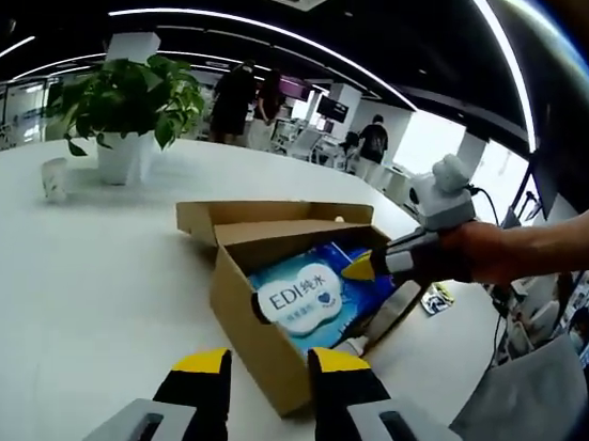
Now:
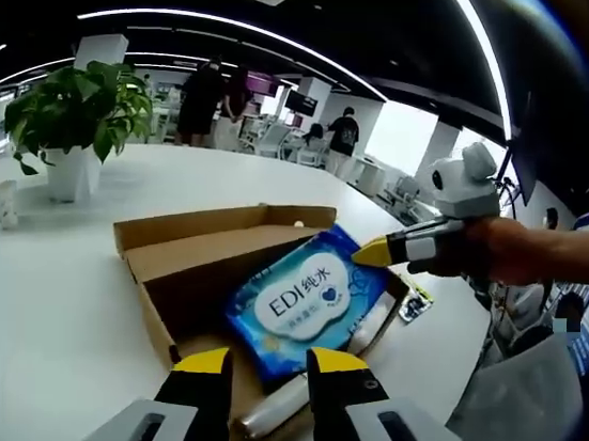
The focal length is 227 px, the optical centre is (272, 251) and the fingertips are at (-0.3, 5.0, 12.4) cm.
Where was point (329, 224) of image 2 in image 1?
[367, 221]
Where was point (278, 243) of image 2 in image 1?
[326, 230]
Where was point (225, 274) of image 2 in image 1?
[280, 250]
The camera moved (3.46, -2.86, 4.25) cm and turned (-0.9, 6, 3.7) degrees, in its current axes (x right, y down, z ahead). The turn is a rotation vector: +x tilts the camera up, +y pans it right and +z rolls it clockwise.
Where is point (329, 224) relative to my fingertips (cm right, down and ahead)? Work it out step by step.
Match in image 1: (367, 221)
Lens distortion: too large to triangulate
Estimated depth ≈ 35.8 cm
Right of the camera ≈ 9.3 cm
Down from the camera ≈ -4.4 cm
From the fingertips = (right, down, depth) - fingertips = (9.3, -4.4, 35.8) - (-0.3, 5.0, 12.4) = (9.6, -9.4, 23.4) cm
Between the fingers? no
